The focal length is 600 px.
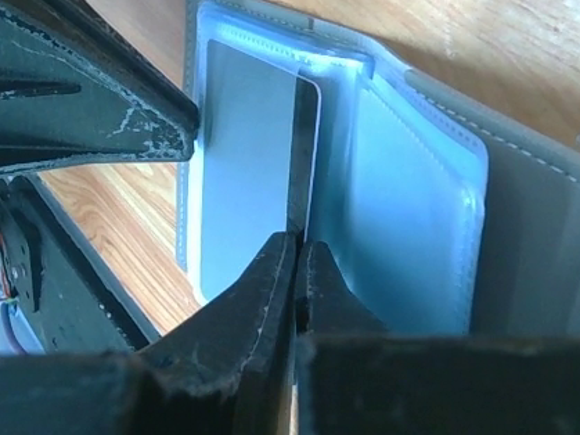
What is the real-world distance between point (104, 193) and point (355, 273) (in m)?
0.183

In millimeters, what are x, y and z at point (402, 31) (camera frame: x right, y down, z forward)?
(25, -41, 127)

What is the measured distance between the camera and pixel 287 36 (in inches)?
5.68

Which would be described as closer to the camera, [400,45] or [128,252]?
[400,45]

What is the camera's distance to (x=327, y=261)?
0.125 metres

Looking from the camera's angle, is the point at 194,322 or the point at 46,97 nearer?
the point at 194,322

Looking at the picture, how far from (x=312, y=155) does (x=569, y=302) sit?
0.212 ft

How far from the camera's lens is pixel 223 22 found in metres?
0.164

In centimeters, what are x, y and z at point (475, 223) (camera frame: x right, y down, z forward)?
(3.6, 0.1, 11.2)

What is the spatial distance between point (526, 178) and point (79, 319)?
0.323 meters

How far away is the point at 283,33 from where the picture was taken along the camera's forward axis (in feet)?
0.478

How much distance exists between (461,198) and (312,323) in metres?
0.041

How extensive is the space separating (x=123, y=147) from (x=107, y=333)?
197 millimetres

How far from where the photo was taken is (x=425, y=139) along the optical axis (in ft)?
0.387

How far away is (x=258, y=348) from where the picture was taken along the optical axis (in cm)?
8.2

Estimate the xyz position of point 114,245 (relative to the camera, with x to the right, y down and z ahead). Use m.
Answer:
(-0.086, 0.013, 0.299)

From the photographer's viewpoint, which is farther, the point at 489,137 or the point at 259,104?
the point at 259,104

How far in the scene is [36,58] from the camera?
15.3 centimetres

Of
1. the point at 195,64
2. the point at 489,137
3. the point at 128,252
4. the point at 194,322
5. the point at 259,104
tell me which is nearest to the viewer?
the point at 194,322

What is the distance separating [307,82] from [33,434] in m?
0.114

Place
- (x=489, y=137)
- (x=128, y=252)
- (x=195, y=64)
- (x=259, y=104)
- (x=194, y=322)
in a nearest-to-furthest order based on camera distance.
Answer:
1. (x=194, y=322)
2. (x=489, y=137)
3. (x=259, y=104)
4. (x=195, y=64)
5. (x=128, y=252)

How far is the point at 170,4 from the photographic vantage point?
19.7 centimetres

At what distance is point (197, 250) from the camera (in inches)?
8.02
